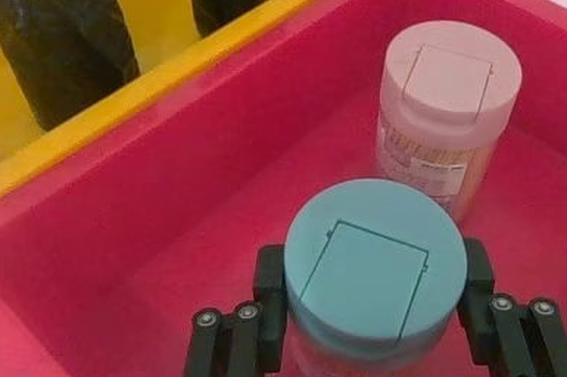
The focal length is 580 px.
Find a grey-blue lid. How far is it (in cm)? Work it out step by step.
Location: (374, 276)
Edge pixels: (289, 229), (453, 311)
Size in pixels = √((453 - 289)² + (311 - 229)²) = 183 px
True size ≈ 4.7 cm
Depth = focal length × true size / size in pixels = 580 × 4.7 / 183 = 14.9 cm
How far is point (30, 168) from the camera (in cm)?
18.2
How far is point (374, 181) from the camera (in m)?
0.164
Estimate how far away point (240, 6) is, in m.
0.301
